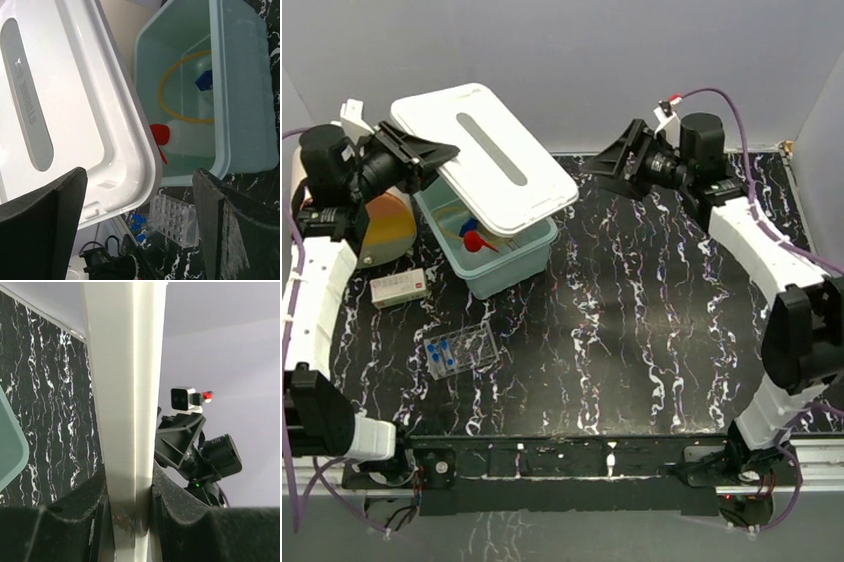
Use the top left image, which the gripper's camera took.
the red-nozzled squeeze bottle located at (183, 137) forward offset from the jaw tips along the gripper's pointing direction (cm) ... 19.3
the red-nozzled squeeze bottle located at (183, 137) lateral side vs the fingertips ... right
